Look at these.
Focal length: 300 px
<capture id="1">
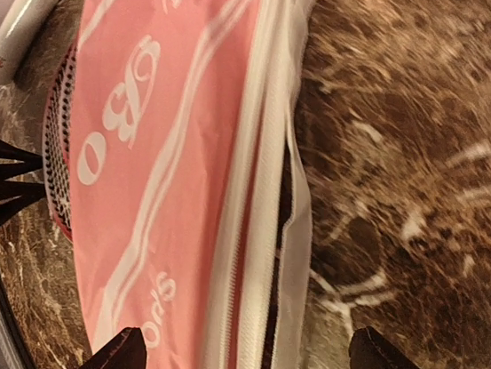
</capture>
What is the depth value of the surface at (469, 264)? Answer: 0.102 meters
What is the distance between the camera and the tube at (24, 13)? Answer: 0.328 meters
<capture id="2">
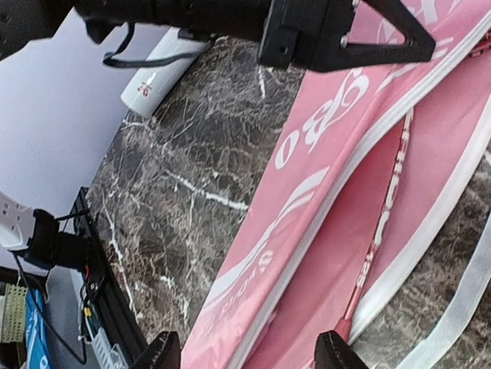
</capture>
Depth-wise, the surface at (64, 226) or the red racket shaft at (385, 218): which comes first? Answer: the red racket shaft at (385, 218)
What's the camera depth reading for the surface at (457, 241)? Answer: 0.164 meters
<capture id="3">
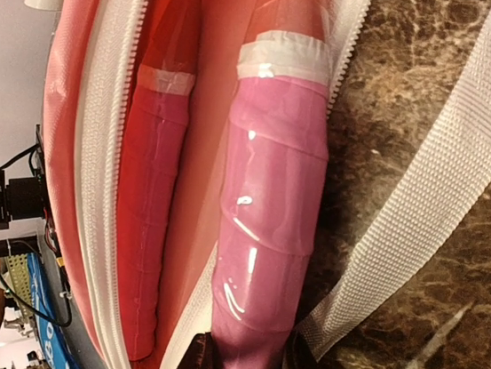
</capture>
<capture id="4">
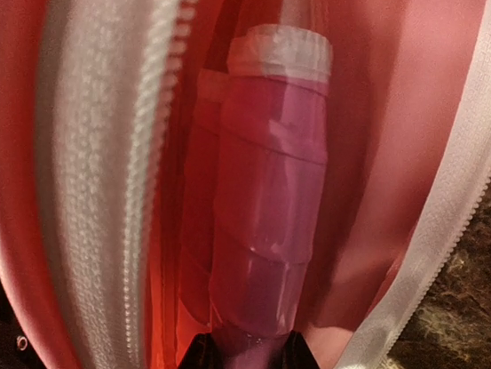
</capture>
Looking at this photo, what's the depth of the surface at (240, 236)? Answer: 0.069 meters
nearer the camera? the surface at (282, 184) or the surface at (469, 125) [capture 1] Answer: the surface at (469, 125)
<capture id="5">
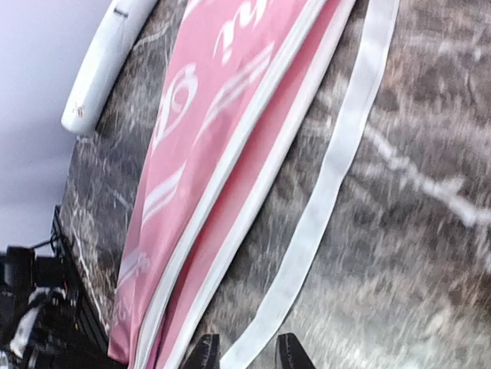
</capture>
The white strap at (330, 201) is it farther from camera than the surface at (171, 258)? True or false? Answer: false
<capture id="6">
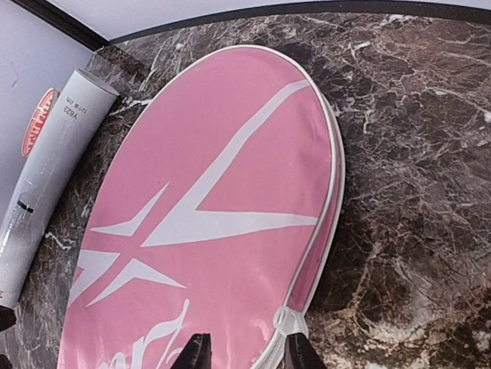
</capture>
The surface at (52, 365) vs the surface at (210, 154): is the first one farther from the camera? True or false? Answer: true
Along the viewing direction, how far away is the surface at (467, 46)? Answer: 0.134 meters
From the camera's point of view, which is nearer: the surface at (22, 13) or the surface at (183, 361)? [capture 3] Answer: the surface at (183, 361)
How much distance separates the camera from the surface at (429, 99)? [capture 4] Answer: 0.069 meters
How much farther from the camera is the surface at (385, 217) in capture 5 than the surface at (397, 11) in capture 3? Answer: 0.084 meters
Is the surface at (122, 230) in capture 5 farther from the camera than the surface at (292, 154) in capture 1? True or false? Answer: true
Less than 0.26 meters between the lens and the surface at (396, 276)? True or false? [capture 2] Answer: true
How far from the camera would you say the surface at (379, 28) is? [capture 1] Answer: 0.132 meters
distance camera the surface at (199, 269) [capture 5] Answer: 0.222 meters
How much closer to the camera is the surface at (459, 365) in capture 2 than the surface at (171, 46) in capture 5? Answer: 0.208 meters
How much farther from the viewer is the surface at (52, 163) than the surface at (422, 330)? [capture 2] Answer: 0.431 meters
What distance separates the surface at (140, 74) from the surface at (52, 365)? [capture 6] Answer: 0.373 meters
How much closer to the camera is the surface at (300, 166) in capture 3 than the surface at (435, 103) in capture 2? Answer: 0.133 meters
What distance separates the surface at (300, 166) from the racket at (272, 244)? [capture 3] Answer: 0.019 meters
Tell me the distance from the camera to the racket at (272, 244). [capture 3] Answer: 0.070 meters
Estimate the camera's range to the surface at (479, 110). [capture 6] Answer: 0.123 meters
